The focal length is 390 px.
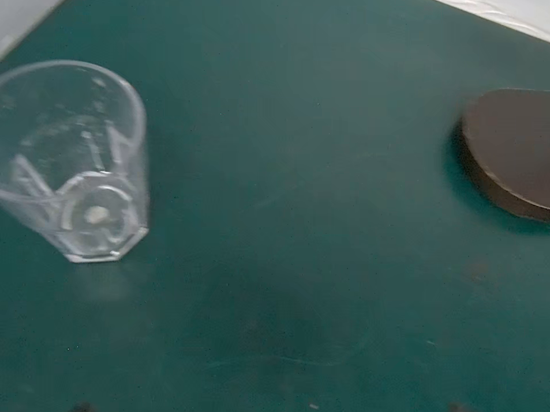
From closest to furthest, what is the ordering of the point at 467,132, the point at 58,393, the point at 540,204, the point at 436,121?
the point at 58,393, the point at 540,204, the point at 467,132, the point at 436,121

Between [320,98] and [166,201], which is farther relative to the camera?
[320,98]

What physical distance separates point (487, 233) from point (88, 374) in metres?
0.287

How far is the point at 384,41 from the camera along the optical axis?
0.396 meters

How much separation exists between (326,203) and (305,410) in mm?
133

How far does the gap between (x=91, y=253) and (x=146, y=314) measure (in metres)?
0.048

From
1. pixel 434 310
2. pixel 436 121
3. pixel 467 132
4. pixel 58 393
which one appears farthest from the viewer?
pixel 436 121

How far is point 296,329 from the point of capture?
0.799ft

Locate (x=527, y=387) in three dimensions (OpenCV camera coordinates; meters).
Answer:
(0.159, 0.107, 0.246)

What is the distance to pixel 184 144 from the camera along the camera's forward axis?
0.300 m

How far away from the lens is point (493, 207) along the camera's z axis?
12.17 inches

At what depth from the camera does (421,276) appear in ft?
0.895

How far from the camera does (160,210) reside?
0.886 ft

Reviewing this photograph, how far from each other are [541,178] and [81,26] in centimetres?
40.9

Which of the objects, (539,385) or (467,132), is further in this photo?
(467,132)

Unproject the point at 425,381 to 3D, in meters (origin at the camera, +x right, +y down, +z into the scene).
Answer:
(0.092, 0.101, 0.239)

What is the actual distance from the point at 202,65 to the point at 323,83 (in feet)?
0.358

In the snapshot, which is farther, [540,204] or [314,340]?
[540,204]

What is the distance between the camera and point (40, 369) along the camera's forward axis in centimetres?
21.3

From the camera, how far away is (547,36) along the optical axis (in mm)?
419

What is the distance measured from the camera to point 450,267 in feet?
0.916

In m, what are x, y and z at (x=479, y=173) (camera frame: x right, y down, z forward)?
(0.161, -0.024, 0.309)

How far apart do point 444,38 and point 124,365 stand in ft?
1.352
